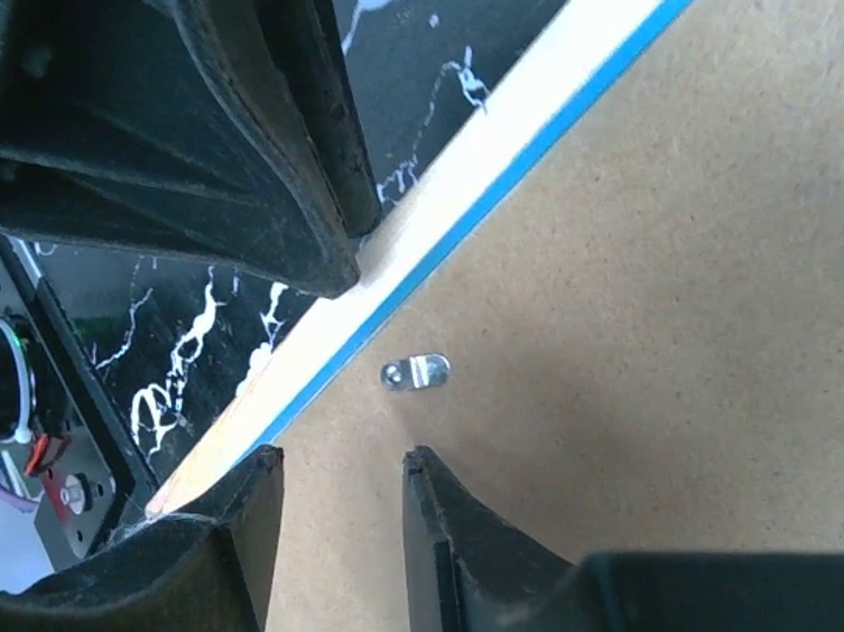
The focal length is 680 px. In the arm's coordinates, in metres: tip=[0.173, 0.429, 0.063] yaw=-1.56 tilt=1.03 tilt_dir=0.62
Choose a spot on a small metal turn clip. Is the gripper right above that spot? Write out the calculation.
Small metal turn clip: pixel (418, 372)
Going straight down, the gripper lands at: (425, 440)
Error right in the picture ~ 0.000 m
Error up in the picture ~ 0.017 m
Picture right, in the arm's axes = (cos(yaw), sin(yaw)) = (cos(-1.56), sin(-1.56)) = (0.011, -1.000)
Picture up, in the arm's axes = (-sin(yaw), cos(yaw)) = (1.000, 0.011)
Move = error right * picture right + error up * picture up = 0.000 * (0.011, -1.000) + 0.017 * (1.000, 0.011) = (0.017, 0.000) m
Target = tip + move = (0.173, 0.429) + (0.017, 0.000) = (0.190, 0.429) m
Distance to move = sqrt(0.017**2 + 0.000**2) = 0.017 m
Lined up (within 0.02 m)? 0.017 < 0.02, so yes
